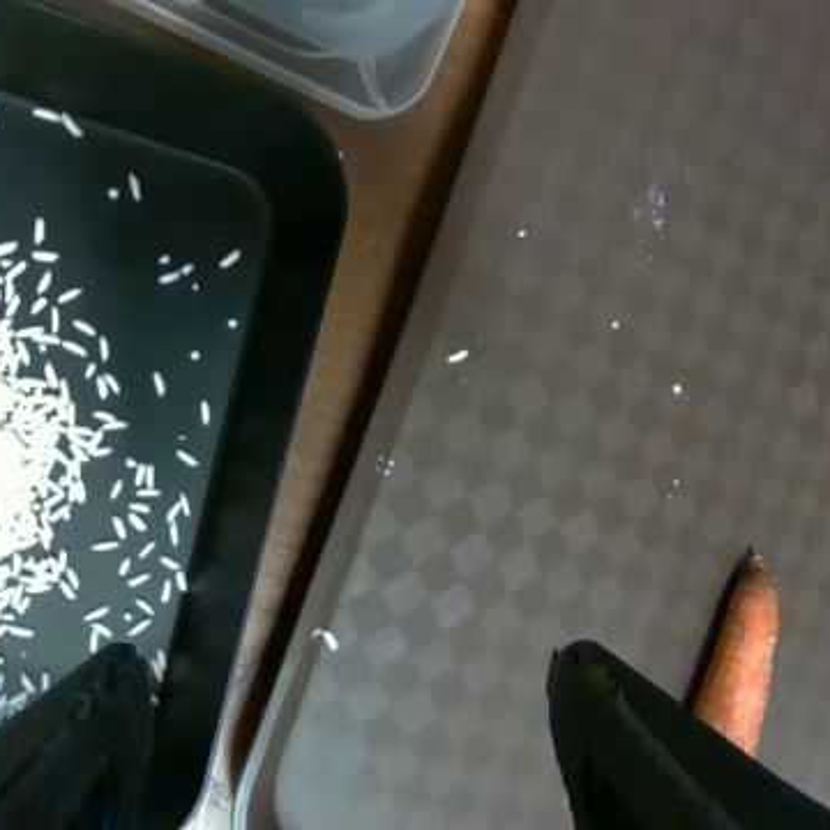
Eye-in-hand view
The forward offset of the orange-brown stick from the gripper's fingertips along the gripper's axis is 4.4 inches.
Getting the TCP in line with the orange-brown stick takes 5.2 inches to the right and 5.0 inches down.
